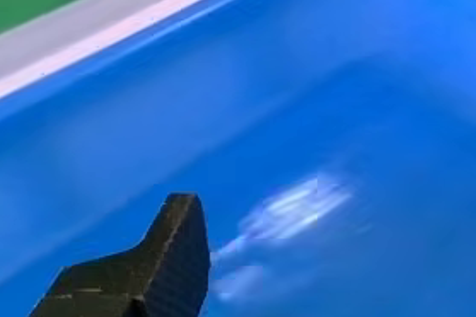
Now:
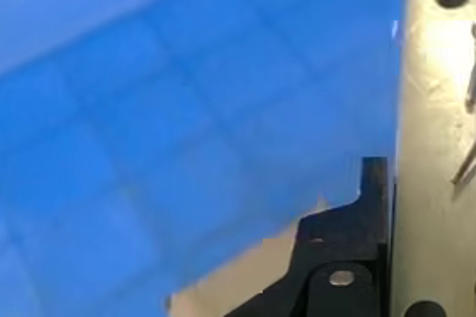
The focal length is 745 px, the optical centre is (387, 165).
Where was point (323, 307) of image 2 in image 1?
on the gripper
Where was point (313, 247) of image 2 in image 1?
on the gripper
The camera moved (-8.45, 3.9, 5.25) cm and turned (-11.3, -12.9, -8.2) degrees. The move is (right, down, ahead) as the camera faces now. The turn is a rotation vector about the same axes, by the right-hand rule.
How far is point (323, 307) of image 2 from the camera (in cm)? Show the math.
Match in image 1: it moves with the camera, so can't triangulate
Depth ≈ 11.3 cm
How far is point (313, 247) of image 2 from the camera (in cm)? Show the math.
Match in image 1: it moves with the camera, so can't triangulate
Depth ≈ 13.2 cm
